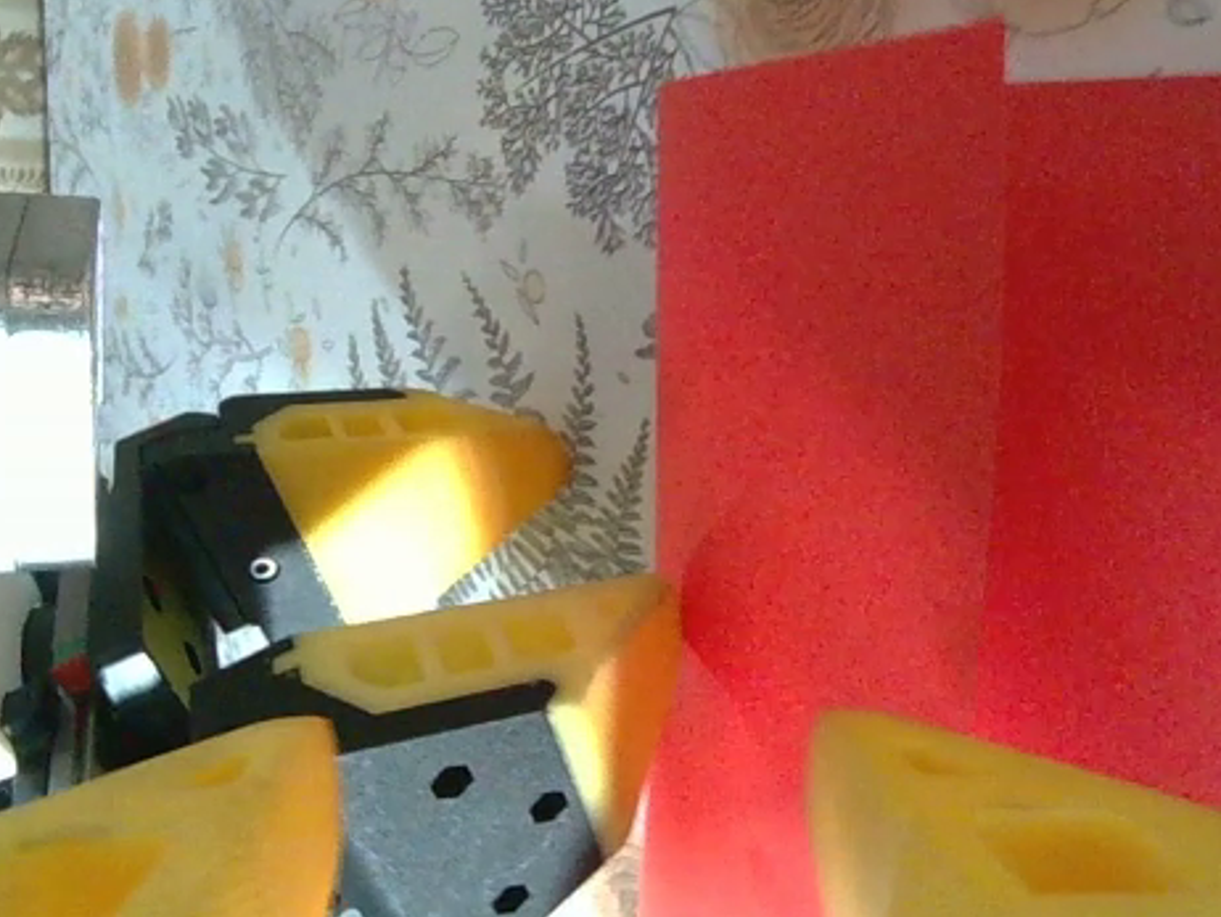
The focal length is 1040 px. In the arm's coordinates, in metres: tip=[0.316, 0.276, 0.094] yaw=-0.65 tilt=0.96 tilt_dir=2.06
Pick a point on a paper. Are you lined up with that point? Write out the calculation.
Paper: at (1032, 455)
Where the gripper would land if lowered straight down: (917, 633)
Gap right in the image: about 0.000 m
Gap up in the image: about 0.019 m
Image right, in the arm's axes = (cos(yaw), sin(yaw)) = (cos(-0.65), sin(-0.65)) = (0.796, -0.605)
Image up, in the arm's axes = (-sin(yaw), cos(yaw)) = (0.605, 0.796)
Move = gap right * image right + gap up * image up = 0.000 * (0.796, -0.605) + 0.019 * (0.605, 0.796) = (0.011, 0.015) m
Goal = tip + move = (0.316, 0.276) + (0.011, 0.015) = (0.327, 0.291) m
Length of the move = sqrt(0.011^2 + 0.015^2) = 0.019 m
Lined up (within 0.02 m)? 0.019 < 0.02, so yes
